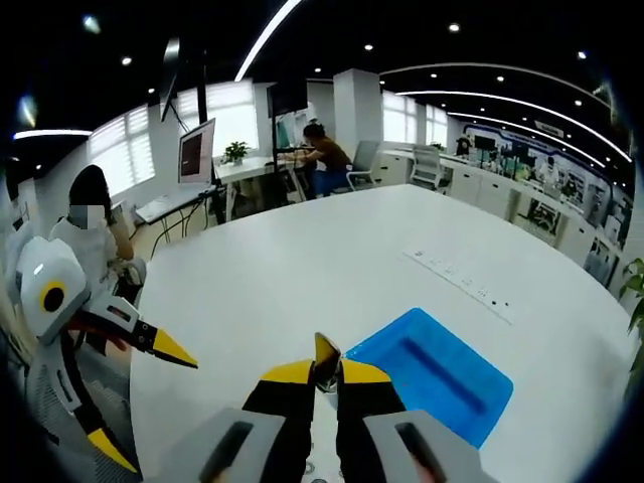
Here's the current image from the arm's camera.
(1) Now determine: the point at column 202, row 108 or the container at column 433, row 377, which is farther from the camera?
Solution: The point at column 202, row 108
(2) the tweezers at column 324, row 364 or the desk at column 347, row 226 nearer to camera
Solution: The tweezers
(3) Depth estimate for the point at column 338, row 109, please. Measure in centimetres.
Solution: ~330.1 cm
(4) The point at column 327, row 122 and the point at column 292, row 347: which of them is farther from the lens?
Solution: The point at column 327, row 122
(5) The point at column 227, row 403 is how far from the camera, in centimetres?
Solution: ~18.3 cm
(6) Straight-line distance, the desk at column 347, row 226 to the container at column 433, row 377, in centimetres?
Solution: ~42.5 cm
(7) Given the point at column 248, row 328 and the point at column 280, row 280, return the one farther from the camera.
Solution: The point at column 280, row 280
